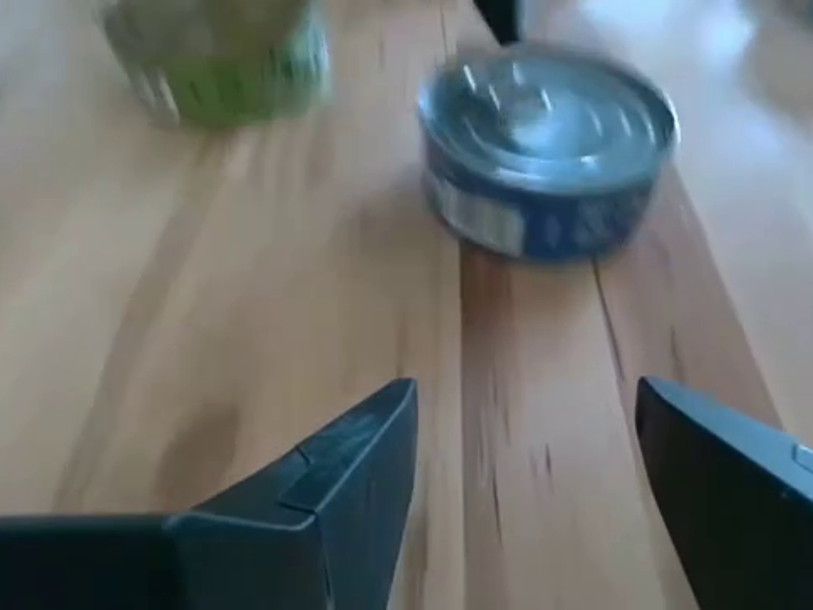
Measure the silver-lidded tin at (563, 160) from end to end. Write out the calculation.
Physical span ≈ 7.7 cm
Edge pixels: (419, 112), (650, 189)
Span in pixels = sqrt((650 - 419)^2 + (189 - 112)^2) = 243 px
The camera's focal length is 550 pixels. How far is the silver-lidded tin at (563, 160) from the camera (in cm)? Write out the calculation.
Distance from the camera = focal length * physical span / span in pixels = 550 * 7.7 / 243 = 17.4 cm
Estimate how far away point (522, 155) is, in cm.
16.7
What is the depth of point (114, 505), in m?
0.125
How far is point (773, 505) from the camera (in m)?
0.065
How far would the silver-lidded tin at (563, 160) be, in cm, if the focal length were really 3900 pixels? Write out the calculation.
Distance from the camera = focal length * physical span / span in pixels = 3900 * 7.7 / 243 = 123.6 cm
